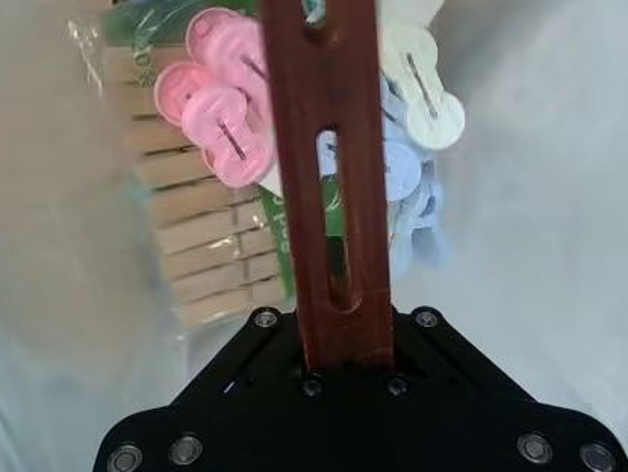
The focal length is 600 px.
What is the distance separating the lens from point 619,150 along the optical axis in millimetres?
363

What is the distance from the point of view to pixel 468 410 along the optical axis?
121 millimetres

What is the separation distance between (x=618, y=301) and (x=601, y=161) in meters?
0.102

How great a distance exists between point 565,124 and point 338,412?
11.55 inches

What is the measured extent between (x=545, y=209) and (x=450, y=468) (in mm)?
294

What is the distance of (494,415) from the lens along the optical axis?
0.394 feet

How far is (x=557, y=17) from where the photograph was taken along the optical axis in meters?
0.332

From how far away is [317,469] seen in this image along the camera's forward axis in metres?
0.110

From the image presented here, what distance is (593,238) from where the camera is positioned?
1.262ft

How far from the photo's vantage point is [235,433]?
0.384 feet

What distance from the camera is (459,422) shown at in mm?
119

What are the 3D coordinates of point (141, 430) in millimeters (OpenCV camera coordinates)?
(-34, 38, 118)

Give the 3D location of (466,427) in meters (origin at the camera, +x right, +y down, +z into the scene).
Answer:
(0.029, 0.036, 0.118)

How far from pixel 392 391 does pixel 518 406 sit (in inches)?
0.98

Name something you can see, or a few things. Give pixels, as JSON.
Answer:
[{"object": "handle", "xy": [317, 124]}]
